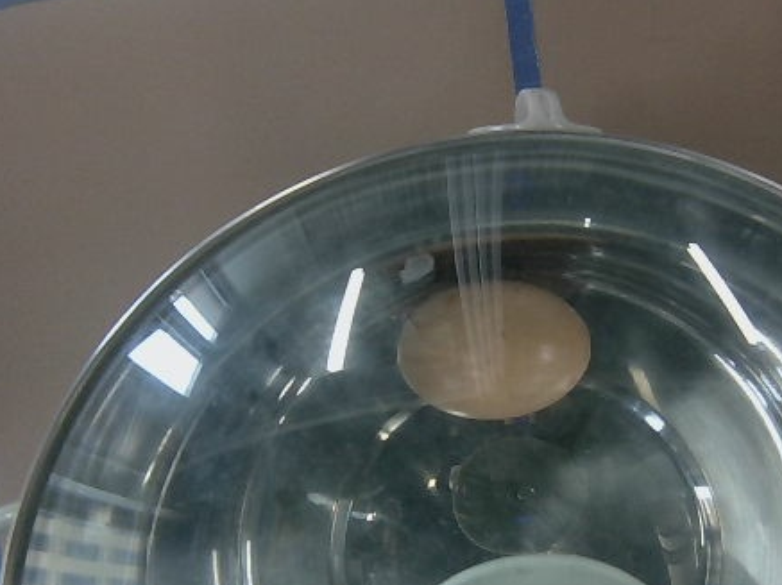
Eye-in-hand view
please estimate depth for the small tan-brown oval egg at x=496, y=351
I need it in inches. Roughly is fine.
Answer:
Maybe 10 inches.
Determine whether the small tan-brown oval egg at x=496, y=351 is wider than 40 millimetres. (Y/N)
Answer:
Y.
